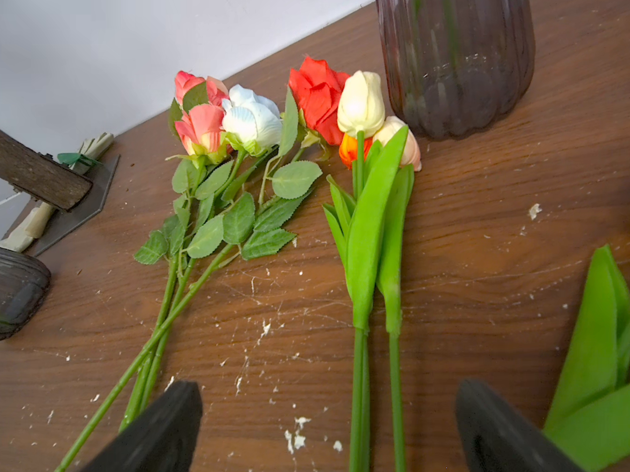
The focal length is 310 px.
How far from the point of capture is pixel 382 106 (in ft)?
0.728

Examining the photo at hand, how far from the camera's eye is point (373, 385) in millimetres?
182

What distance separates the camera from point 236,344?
24.2 centimetres

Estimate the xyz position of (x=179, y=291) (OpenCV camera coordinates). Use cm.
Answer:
(-12.1, 4.7, 28.4)

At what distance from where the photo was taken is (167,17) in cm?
48.6

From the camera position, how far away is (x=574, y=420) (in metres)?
0.124

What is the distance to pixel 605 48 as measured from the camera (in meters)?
0.224

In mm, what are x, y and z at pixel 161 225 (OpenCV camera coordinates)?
(-191, -13, 389)

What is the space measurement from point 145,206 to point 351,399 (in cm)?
38.2

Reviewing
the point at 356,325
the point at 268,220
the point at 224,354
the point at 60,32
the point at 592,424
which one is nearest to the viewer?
the point at 592,424

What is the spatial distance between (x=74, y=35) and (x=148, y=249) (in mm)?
453

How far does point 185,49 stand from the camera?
521 mm

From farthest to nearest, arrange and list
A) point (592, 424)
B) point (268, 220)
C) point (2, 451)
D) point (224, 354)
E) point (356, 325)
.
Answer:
point (2, 451) → point (268, 220) → point (224, 354) → point (356, 325) → point (592, 424)

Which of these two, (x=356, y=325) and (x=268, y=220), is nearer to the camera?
(x=356, y=325)

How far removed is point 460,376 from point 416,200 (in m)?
0.113

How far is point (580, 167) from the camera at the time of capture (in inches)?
7.47

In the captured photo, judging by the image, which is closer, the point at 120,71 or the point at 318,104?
the point at 318,104

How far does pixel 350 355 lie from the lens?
197mm

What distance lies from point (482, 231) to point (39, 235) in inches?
27.34

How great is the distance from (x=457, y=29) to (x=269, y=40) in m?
0.400

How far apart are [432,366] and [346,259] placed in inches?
2.84

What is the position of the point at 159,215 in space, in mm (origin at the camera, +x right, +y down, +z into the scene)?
(-200, -26, 404)

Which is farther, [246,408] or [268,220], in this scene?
[268,220]
